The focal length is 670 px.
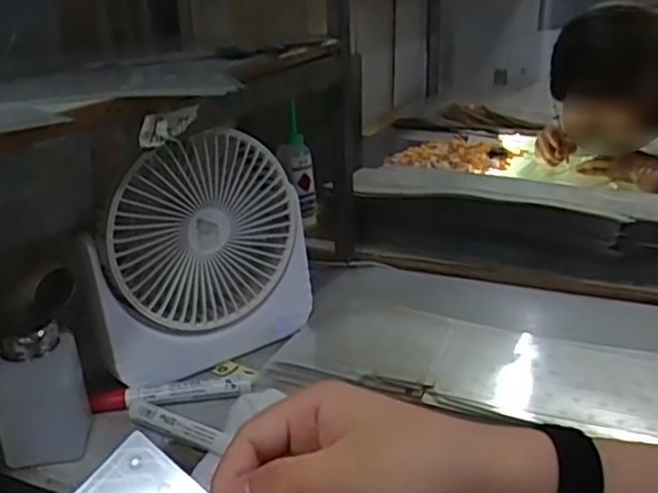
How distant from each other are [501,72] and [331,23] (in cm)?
167.1

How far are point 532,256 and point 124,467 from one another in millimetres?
571

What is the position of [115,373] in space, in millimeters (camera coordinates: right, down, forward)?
(-171, 102, 530)

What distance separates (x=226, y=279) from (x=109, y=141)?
8.32 inches

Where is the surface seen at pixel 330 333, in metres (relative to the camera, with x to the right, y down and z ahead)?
(0.001, 0.081, 0.624)

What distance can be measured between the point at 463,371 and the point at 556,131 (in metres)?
0.905

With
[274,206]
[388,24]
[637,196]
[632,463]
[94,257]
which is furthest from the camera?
[388,24]

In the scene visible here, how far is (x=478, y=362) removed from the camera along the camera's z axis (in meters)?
0.559

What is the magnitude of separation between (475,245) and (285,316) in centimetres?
28.8

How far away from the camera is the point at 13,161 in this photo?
31.8 centimetres

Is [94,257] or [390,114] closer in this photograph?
[94,257]

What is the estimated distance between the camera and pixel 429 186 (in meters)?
0.841

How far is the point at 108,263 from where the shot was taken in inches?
19.86

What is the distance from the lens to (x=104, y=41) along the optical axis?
0.749 m

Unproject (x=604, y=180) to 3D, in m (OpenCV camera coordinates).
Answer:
(0.488, -0.117, 1.195)

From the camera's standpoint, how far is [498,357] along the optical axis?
567mm

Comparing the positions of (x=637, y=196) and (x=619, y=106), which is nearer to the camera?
(x=637, y=196)

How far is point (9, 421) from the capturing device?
0.452 m

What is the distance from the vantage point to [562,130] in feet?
4.310

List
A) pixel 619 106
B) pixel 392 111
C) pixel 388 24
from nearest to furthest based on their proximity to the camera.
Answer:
pixel 619 106, pixel 388 24, pixel 392 111

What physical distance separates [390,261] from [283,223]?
235mm

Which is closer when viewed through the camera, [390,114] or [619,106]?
[619,106]

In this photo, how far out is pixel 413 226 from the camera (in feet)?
2.719
